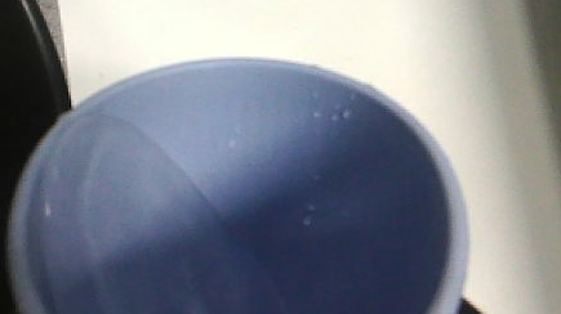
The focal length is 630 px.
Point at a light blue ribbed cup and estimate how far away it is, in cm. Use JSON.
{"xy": [236, 256], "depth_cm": 16.8}
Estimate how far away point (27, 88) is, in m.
0.189
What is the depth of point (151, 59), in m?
0.408
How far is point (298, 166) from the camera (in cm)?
15.4
